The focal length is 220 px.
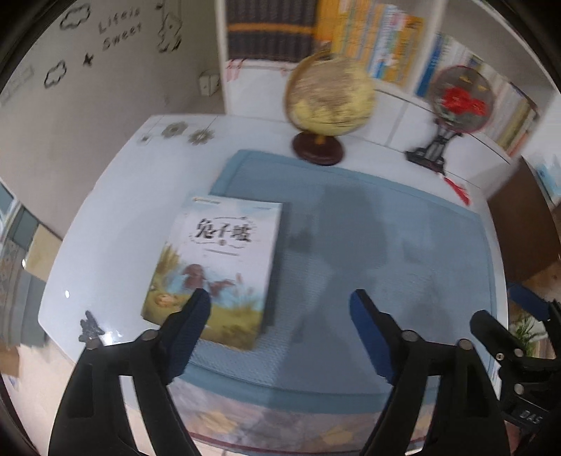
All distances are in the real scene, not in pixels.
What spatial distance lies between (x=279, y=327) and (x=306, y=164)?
360 millimetres

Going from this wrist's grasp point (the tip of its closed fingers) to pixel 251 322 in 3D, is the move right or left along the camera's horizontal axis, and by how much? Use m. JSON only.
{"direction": "left", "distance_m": 0.034}

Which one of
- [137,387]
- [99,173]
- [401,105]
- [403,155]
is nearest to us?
[137,387]

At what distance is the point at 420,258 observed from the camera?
1.250 feet

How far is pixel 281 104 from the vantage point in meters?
0.534

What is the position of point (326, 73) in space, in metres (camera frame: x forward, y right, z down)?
(0.298, 0.086, -0.282)

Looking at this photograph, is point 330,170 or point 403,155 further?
point 403,155

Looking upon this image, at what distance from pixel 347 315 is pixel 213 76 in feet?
8.434

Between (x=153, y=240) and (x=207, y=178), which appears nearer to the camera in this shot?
(x=153, y=240)

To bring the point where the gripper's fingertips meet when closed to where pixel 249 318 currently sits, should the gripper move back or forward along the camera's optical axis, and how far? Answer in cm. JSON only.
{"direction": "forward", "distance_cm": 13.4}

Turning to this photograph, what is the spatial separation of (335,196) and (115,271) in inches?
19.39

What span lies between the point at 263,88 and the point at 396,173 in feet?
1.429

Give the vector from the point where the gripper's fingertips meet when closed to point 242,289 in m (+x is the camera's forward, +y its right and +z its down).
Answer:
(0.154, -0.049, 0.041)

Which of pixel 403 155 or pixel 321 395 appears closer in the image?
pixel 321 395

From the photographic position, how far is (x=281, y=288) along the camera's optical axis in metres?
0.345

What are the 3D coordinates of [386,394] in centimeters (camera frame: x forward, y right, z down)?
(25.5, 18.3, 27.3)

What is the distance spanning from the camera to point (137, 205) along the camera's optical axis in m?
0.425

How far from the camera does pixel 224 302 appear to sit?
10.80 inches

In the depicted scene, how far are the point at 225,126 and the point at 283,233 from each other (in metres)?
0.399

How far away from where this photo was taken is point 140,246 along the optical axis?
376 mm

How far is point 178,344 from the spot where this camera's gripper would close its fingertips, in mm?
72

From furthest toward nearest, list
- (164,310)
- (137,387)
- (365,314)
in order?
(164,310), (365,314), (137,387)

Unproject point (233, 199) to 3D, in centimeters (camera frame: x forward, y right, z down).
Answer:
(35.2, -7.5, -5.6)

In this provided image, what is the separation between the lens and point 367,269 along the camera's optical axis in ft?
1.202

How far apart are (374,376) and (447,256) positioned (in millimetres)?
318

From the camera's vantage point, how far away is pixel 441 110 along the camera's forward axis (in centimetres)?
37.4

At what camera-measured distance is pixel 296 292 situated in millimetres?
343
